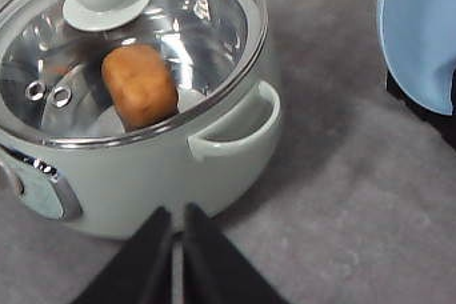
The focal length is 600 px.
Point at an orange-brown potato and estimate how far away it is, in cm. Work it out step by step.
Position in the image: (139, 82)
Endpoints: (113, 95), (168, 71)
Apparent size = √((168 - 113)² + (95 - 71)²) = 60 px
Real size ≈ 5.0 cm
Distance = focal length × real size / apparent size = 600 × 5.0 / 60 = 50.0 cm
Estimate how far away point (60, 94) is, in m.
0.54
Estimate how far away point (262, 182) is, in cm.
51.5
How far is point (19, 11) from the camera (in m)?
0.53
